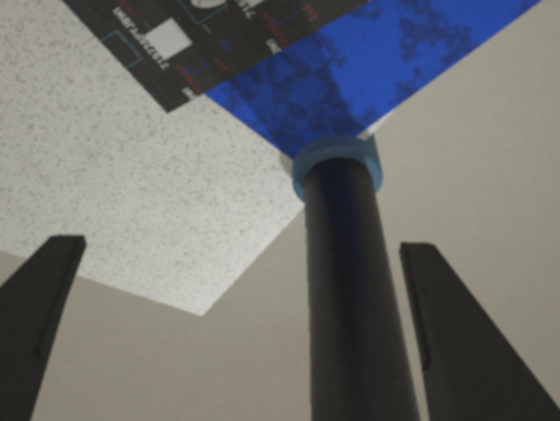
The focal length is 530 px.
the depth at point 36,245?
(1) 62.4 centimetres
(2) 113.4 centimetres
1
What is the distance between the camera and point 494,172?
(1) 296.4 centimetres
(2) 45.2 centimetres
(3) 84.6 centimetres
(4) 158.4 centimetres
4
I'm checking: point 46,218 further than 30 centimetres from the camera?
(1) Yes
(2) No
1
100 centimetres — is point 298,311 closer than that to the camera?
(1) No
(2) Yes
1
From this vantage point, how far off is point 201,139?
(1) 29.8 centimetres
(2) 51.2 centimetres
2
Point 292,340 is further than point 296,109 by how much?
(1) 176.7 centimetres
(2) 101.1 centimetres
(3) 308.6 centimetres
1
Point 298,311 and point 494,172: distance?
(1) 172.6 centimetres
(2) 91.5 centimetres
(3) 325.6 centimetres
2
